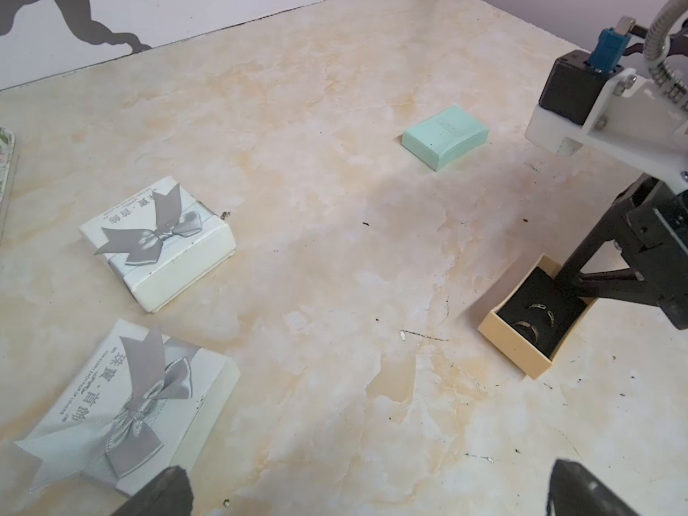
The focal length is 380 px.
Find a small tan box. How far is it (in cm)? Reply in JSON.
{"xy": [501, 334], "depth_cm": 25.9}
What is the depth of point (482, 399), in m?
0.250
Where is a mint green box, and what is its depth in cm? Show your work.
Pixel: (445, 136)
Edge pixels: (433, 117), (457, 157)
Apparent span = √((457 - 433)² + (157 - 117)²) = 47 px
Actual span ≈ 5.1 cm
Distance = focal length · actual span / apparent span = 380 · 5.1 / 47 = 41.2 cm
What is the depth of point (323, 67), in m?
0.475
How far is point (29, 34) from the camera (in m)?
0.416
